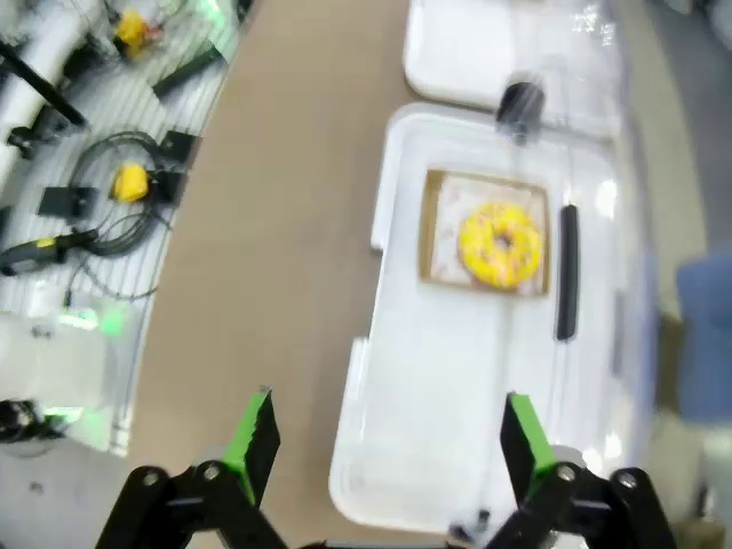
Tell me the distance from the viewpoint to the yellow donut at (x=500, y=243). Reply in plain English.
Roughly 43.2 centimeters from the viewpoint.
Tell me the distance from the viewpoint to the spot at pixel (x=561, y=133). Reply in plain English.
Roughly 47.7 centimeters from the viewpoint.
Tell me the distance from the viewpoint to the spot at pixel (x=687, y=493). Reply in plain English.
Roughly 39.0 centimeters from the viewpoint.
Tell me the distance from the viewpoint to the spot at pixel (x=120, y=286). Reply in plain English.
Roughly 59.8 centimeters from the viewpoint.
